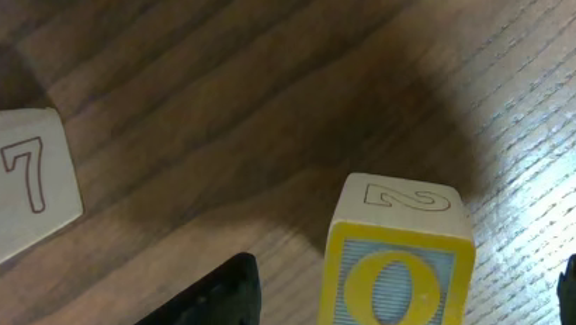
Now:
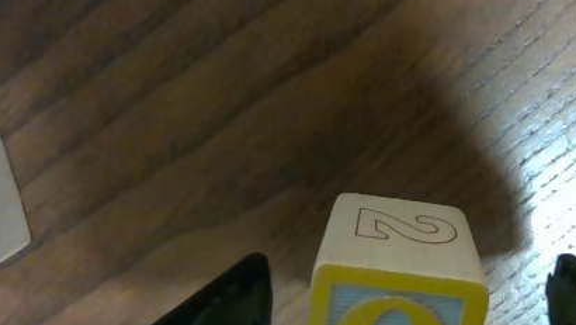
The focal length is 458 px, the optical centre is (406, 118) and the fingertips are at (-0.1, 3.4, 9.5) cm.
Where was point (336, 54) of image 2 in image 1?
[348, 52]
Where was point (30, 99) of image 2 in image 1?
[87, 89]
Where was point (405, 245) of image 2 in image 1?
[406, 211]
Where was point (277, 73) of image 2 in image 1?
[298, 68]
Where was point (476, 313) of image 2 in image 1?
[465, 265]
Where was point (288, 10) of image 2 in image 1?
[309, 14]
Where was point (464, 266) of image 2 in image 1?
[456, 228]
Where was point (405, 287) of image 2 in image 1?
[406, 242]
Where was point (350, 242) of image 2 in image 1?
[360, 207]
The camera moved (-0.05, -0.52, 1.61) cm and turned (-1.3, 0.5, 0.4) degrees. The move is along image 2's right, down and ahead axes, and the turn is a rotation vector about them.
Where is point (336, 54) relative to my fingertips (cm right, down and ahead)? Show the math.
Match in image 1: (348, 52)
Lens distortion: small
Without the rotation = (348, 52) rotated by (1.3, -0.5, -0.4) degrees = (343, 42)
Parallax in y = 42 - 54 = -12 px
Pixels from centre = 42 - 118 = -76 px
Depth = (focal length * move down - pixels from centre * move ahead) / parallax = (458 * (-0.52) - (-76) * 1.61) / (-12) = (-238.16 - (-122.36)) / (-12) = -115.8 / (-12) = 9.7 cm
Right of the camera = (x - centre x) * depth / focal length = (336 - 406) * 9.7 / 458 = -1.5 cm
Down from the camera = (y - centre y) * depth / focal length = (54 - 118) * 9.7 / 458 = -1.4 cm
From the fingertips = (right, down, depth) - fingertips = (-1.5, -1.4, 9.7) - (-0.1, 3.4, 9.5) = (-1.4, -4.8, 0.2) cm
Between the fingers? no
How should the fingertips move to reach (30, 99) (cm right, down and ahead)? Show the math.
Match in image 1: (87, 89)
Lens distortion: small
Without the rotation = (87, 89) rotated by (1.3, -0.5, -0.4) degrees = (80, 81)
Parallax in x = 80 - 30 = 50 px
Pixels from centre = 80 - 406 = -326 px
Depth = (focal length * move right - pixels from centre * move ahead) / parallax = (458 * (-0.05) - (-326) * 1.61) / 50 = (-22.9 - (-524.86)) / 50 = 501.96 / 50 = 10.0 cm
Right of the camera = (x - centre x) * depth / focal length = (30 - 406) * 10.0 / 458 = -8.2 cm
Down from the camera = (y - centre y) * depth / focal length = (99 - 118) * 10.0 / 458 = -0.4 cm
From the fingertips = (right, down, depth) - fingertips = (-8.2, -0.4, 10.0) - (-0.1, 3.4, 9.5) = (-8.1, -3.8, 0.5) cm
Between the fingers? no
